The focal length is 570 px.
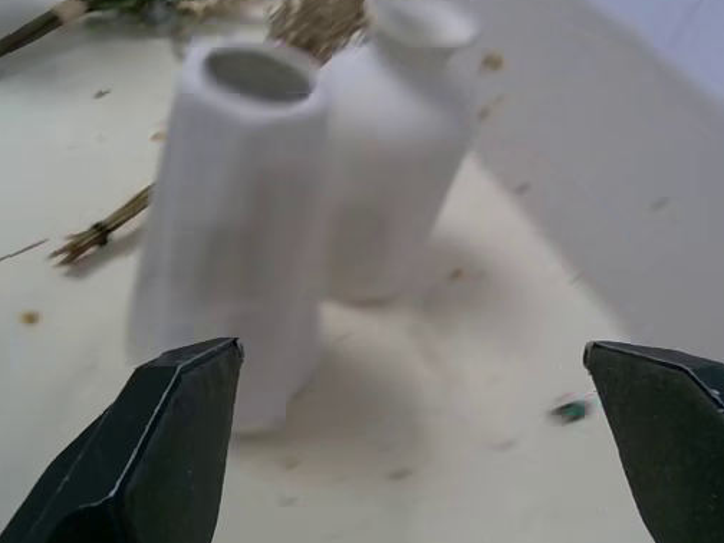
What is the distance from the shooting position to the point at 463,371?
0.944ft

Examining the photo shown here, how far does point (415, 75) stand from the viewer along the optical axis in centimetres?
22.8

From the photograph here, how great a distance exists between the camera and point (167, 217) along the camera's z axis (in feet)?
0.564

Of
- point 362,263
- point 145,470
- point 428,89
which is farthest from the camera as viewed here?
point 362,263

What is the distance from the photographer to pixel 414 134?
0.773 ft

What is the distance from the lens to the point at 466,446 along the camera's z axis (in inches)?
10.17

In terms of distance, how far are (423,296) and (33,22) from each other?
1.021 feet

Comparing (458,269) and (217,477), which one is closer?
(217,477)

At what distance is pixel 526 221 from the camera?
394 millimetres

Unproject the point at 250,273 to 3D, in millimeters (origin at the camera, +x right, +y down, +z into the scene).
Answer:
(-34, 1, 175)

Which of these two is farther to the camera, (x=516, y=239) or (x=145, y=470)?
(x=516, y=239)

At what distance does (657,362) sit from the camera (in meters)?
0.081

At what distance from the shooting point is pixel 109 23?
0.429 metres

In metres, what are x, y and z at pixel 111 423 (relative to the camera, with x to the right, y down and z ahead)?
(-0.030, 0.018, 0.066)

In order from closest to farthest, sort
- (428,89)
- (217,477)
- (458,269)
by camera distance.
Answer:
(217,477) → (428,89) → (458,269)

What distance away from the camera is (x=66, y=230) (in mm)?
284

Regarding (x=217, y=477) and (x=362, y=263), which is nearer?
(x=217, y=477)

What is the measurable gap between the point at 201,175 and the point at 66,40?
1.041 feet

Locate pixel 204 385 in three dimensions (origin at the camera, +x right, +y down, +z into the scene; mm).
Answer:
(-23, 17, 82)

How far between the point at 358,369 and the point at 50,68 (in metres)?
0.286

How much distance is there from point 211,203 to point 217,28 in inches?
14.15

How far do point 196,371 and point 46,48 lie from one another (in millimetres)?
395

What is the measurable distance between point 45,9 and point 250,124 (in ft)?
1.213
